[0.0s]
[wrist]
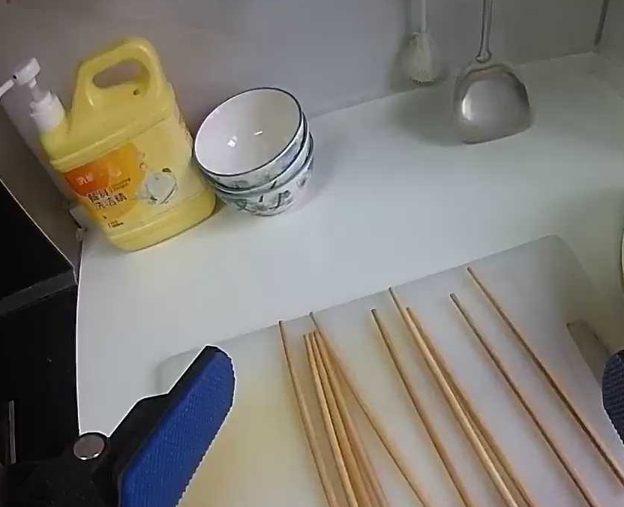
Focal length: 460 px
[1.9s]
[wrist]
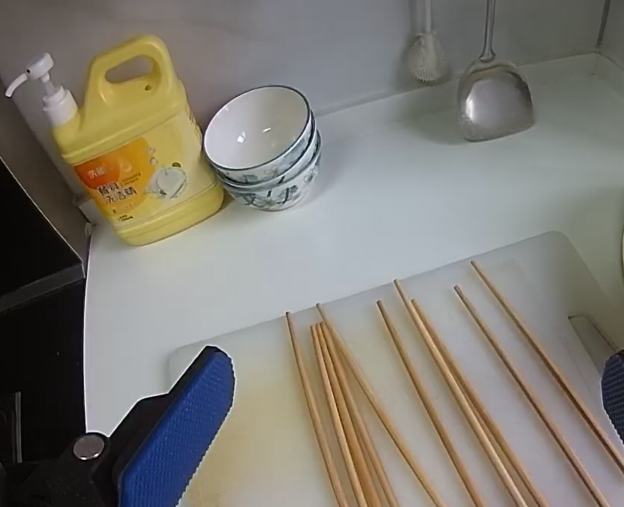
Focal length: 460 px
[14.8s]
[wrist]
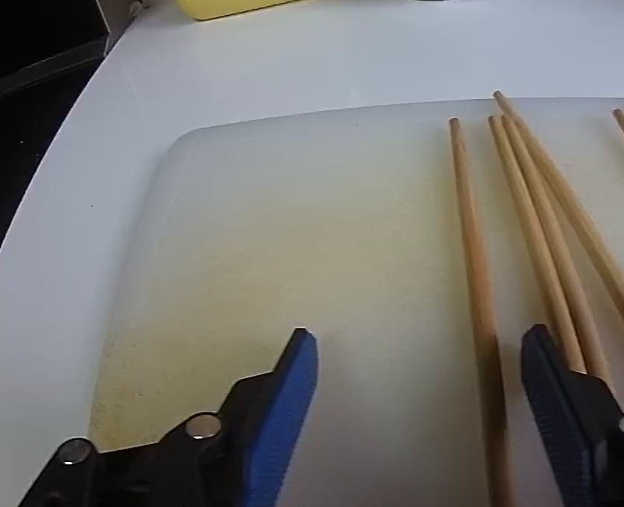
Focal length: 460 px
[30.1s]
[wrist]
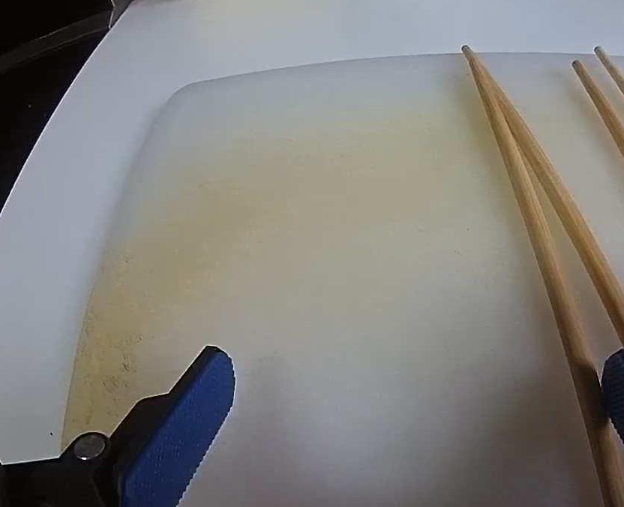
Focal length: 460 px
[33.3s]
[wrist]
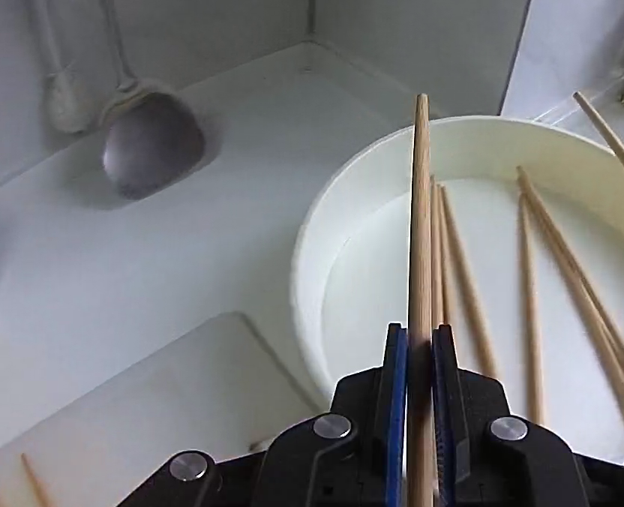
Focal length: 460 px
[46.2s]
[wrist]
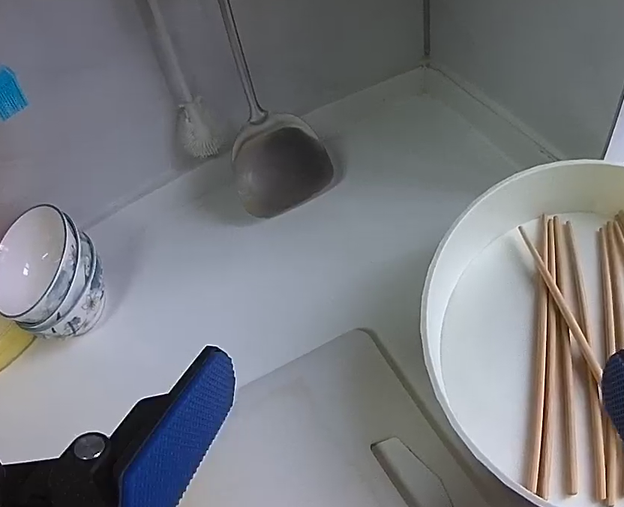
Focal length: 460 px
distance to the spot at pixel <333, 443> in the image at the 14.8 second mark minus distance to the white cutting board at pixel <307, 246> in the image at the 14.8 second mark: -3.9 centimetres
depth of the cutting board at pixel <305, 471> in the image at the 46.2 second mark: 30.8 centimetres
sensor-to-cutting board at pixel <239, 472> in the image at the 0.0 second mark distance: 33.3 centimetres
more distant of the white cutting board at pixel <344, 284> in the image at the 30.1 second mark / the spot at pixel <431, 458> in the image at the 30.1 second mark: the white cutting board at pixel <344, 284> in the image at the 30.1 second mark
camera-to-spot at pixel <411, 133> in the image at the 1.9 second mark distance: 53.3 centimetres
